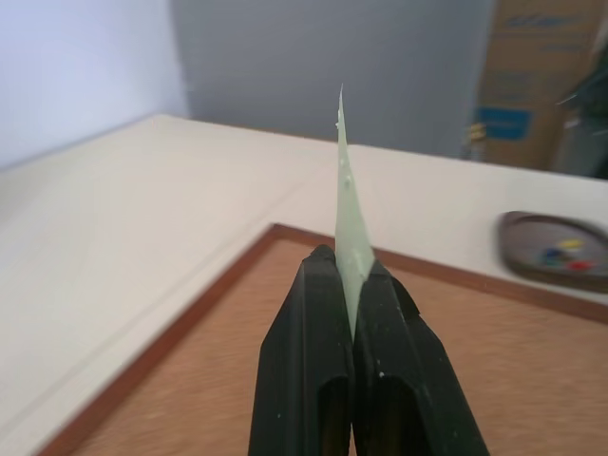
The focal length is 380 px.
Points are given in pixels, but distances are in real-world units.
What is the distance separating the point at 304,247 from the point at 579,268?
0.22m

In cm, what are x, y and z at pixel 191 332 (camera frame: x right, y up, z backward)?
(-7.3, -6.6, -24.3)

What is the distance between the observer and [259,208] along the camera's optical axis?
1.317 ft

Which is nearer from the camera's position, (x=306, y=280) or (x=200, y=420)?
(x=306, y=280)

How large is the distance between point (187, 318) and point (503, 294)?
8.66 inches

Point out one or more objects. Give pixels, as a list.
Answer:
- note (348, 209)

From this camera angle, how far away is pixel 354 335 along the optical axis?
65 millimetres

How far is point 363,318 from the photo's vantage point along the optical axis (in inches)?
2.54

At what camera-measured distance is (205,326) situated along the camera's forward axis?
0.25m

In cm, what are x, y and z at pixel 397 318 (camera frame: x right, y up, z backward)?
(1.6, -1.5, -6.5)

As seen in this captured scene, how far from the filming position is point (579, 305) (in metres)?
0.25

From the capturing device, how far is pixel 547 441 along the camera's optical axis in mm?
178

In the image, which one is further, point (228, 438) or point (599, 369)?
point (599, 369)

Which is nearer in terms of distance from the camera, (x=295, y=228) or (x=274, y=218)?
(x=295, y=228)

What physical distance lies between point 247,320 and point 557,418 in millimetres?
181

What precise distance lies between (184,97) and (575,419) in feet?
2.67

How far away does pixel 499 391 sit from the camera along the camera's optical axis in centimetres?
20.1

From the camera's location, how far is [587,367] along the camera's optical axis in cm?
21.2
